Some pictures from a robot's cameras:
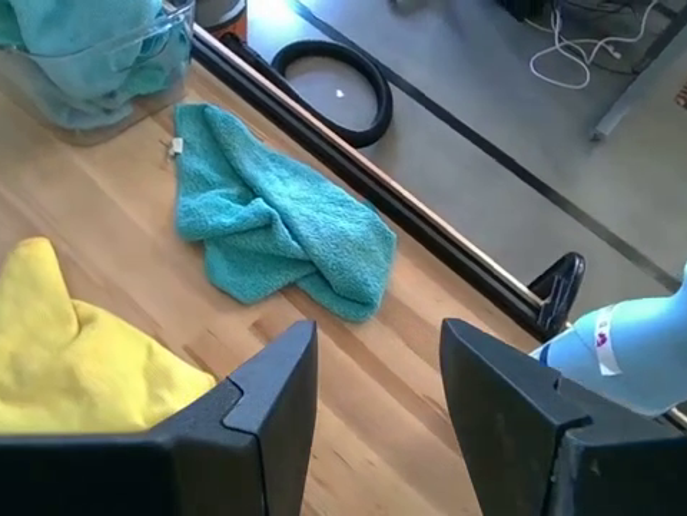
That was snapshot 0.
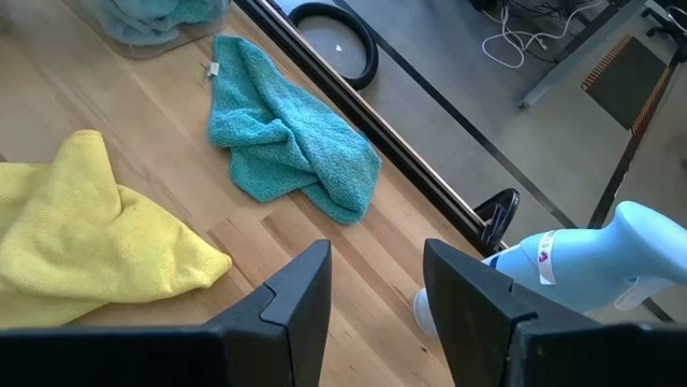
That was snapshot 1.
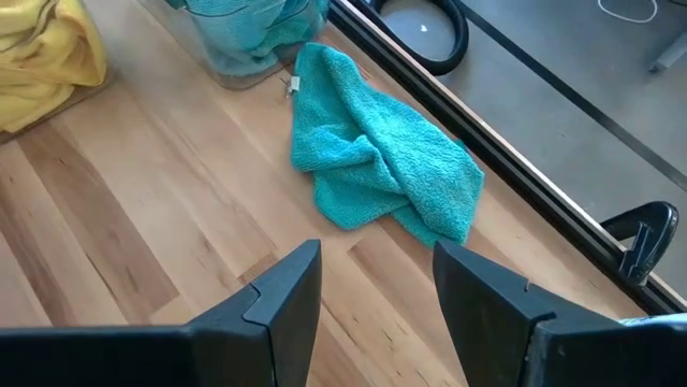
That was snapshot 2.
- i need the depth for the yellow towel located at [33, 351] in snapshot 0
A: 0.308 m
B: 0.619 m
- A
